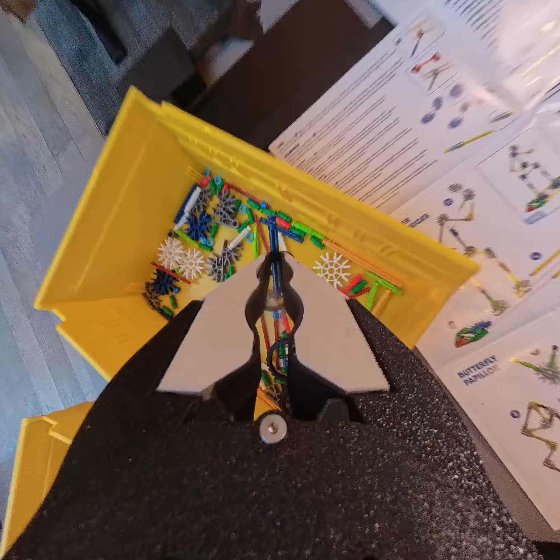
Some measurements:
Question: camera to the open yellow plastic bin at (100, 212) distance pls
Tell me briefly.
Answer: 217 mm from the camera.

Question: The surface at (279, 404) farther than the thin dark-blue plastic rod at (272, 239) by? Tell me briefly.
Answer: Roughly 103 mm.

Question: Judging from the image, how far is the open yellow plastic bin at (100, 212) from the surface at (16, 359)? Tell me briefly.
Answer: Roughly 1935 mm.

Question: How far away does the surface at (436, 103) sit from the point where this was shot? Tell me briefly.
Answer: Around 218 mm.

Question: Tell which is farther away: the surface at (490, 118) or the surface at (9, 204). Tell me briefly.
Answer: Looks like the surface at (9, 204).

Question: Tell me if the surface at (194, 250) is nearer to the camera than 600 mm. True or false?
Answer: True

